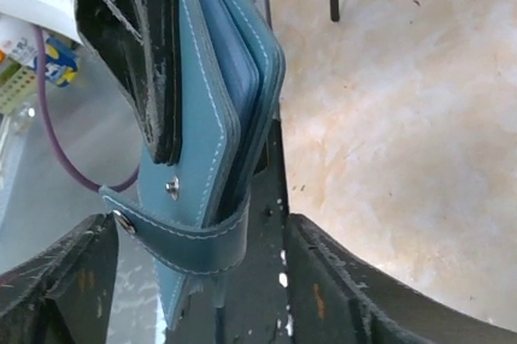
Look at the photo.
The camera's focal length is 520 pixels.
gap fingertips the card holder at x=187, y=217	0.5 cm
